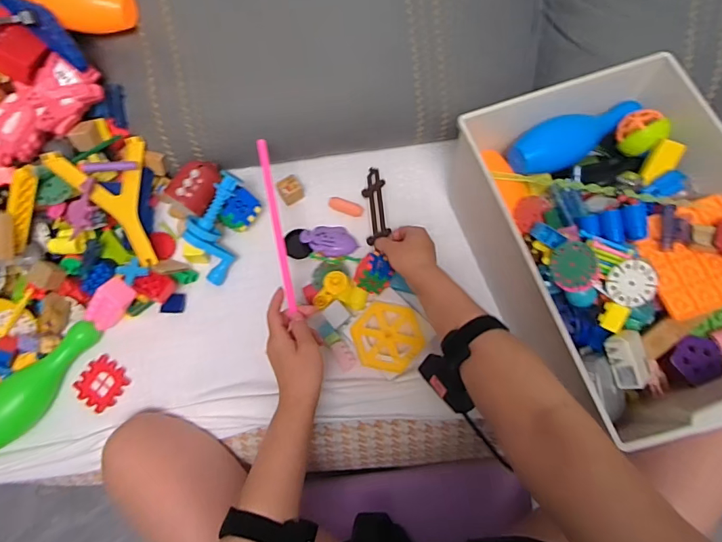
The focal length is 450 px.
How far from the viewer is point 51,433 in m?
0.595

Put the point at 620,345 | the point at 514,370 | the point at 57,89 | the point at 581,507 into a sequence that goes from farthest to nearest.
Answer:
the point at 57,89
the point at 620,345
the point at 514,370
the point at 581,507

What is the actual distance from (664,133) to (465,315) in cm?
35.5

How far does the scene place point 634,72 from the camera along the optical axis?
0.580 m

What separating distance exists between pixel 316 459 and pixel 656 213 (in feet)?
1.740

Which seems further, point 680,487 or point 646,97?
point 646,97

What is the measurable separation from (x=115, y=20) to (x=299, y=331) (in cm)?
45.2

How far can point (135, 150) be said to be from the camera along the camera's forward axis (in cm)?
63.5

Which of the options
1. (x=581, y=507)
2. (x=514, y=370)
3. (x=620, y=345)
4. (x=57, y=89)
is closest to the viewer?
(x=581, y=507)

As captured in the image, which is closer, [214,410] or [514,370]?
[514,370]

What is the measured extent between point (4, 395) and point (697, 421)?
0.782 meters

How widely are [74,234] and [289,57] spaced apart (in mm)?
373

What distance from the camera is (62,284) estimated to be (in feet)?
2.003

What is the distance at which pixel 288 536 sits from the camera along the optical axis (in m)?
0.416

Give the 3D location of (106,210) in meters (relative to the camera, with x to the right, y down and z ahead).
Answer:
(-0.341, -0.081, 0.603)

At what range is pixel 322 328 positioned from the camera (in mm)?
601

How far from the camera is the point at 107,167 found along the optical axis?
0.611 m

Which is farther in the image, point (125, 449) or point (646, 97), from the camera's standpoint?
point (646, 97)

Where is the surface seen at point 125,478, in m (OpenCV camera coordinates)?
(-0.275, 0.243, 0.526)

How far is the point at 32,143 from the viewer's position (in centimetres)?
57.5

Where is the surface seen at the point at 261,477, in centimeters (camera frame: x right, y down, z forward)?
(-9.4, 19.4, 42.3)

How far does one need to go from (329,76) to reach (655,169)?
441 millimetres

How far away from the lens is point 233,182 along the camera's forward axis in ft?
2.001
